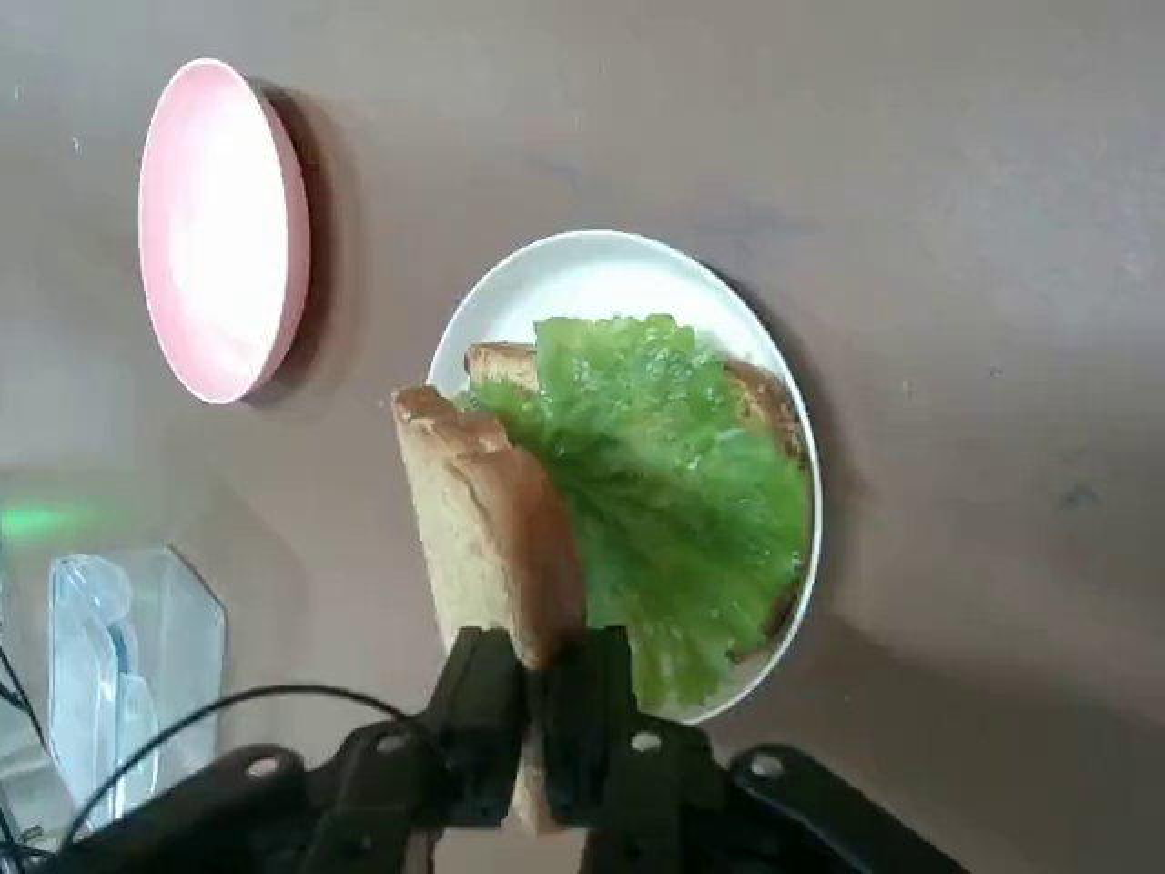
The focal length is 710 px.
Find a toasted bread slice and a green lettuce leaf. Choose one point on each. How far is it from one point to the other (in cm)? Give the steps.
Toasted bread slice: at (761, 390), depth: about 21.4 cm
Green lettuce leaf: at (665, 474), depth: about 21.8 cm
Offset across the image: about 3.9 cm
Depth offset = 21.8 - 21.4 = 0.4 cm
Straight-line distance = sqrt(offset across the image^2 + depth offset^2) = sqrt(3.9^2 + 0.4^2) = 3.9 cm
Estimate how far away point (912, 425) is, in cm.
20.5
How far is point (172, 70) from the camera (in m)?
0.484
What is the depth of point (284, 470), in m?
0.444
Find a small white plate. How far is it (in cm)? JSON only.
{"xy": [548, 274], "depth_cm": 27.0}
